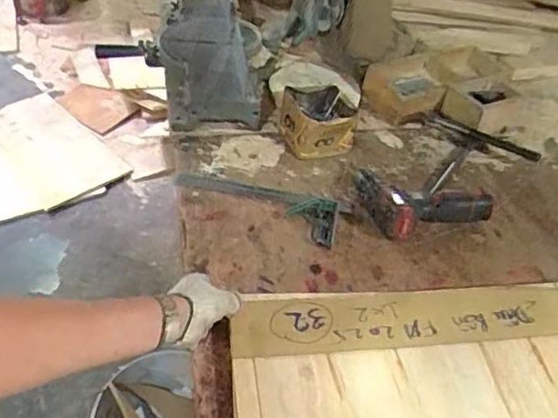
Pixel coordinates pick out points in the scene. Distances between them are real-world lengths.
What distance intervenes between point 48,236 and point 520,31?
1.396 m

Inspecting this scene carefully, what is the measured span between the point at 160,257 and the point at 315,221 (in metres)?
0.945

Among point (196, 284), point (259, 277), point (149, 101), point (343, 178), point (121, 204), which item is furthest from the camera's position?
point (149, 101)

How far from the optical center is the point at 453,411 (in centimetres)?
65.6

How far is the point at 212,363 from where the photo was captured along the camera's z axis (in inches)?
27.81

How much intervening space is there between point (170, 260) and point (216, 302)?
1.086 m

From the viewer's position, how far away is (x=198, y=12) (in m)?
1.226

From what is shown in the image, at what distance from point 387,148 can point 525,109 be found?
0.840ft

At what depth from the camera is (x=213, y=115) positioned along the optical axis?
40.98 inches

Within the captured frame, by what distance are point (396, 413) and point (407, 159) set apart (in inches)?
19.06

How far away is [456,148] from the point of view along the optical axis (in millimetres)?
994

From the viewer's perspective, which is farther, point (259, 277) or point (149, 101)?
point (149, 101)

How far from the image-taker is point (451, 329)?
2.412 ft

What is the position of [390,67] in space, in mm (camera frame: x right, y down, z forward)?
(214, -270, 1104)

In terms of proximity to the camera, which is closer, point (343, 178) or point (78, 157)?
point (343, 178)

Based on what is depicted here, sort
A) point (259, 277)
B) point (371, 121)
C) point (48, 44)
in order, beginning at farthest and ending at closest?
point (48, 44)
point (371, 121)
point (259, 277)

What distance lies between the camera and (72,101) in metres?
2.302

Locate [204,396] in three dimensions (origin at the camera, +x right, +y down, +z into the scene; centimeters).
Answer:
(-8.7, 21.8, 67.3)

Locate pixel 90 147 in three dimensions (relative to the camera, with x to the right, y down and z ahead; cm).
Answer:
(-64.9, -21.4, 199.4)

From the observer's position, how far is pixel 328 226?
0.872m

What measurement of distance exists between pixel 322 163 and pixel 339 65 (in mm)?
311

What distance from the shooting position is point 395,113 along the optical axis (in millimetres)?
1065

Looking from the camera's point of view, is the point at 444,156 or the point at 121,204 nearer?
the point at 444,156
